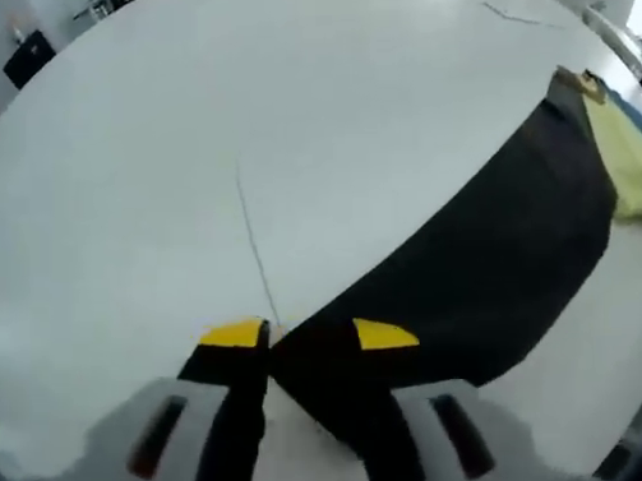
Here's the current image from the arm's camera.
Between the white table at pixel 206,75 and the long dark sheet at pixel 486,241, which is at greater depth? -> white table
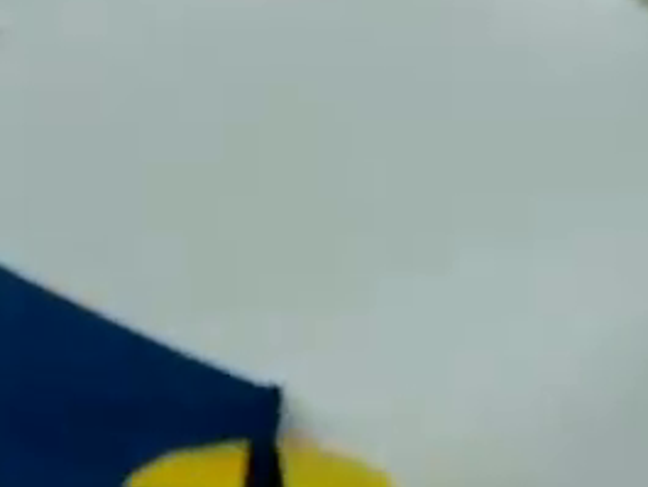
Between pixel 118,67 and pixel 416,150, which is at greater depth? -> pixel 118,67
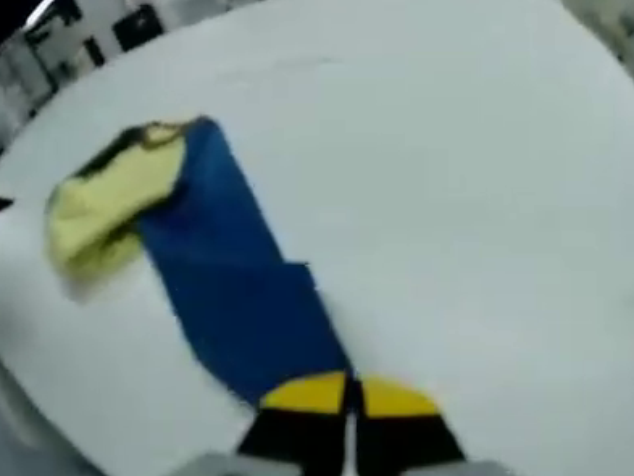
Between the table at pixel 508,171 and pixel 87,255, which is at greater depth? -> pixel 87,255
